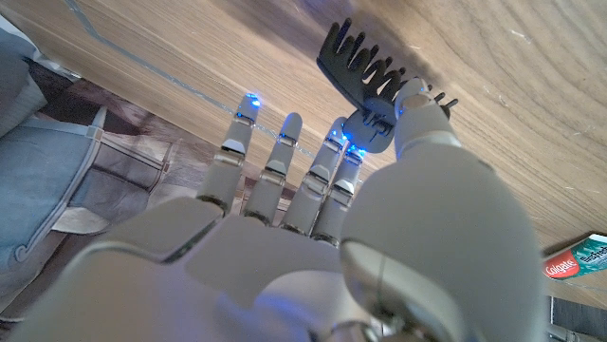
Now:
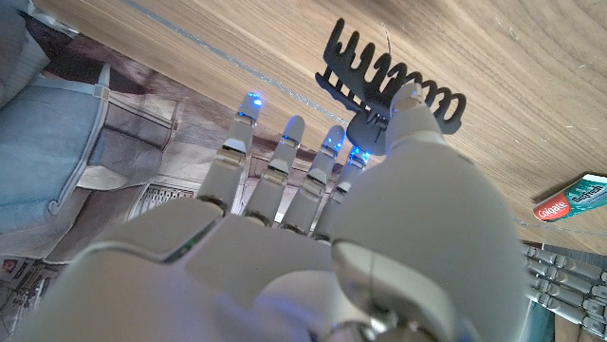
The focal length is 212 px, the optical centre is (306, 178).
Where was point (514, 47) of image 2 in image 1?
[505, 112]
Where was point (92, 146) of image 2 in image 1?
[76, 187]
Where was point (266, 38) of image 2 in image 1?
[258, 91]
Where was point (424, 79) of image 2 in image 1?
hidden
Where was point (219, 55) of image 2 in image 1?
[213, 104]
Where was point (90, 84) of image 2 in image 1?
[84, 125]
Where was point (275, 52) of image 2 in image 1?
[267, 104]
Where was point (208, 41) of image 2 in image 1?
[202, 91]
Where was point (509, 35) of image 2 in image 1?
[499, 102]
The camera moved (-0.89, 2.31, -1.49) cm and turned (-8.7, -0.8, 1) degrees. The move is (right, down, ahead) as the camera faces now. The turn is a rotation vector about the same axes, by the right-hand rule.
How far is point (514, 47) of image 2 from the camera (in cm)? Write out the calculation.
Match in image 1: (505, 112)
Lens distortion: small, but non-square pixels can throw off triangulation
Estimated depth ≈ 17.6 cm
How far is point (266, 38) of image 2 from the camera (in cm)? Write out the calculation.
Match in image 1: (258, 91)
Lens distortion: small, but non-square pixels can throw off triangulation
Estimated depth ≈ 27.4 cm
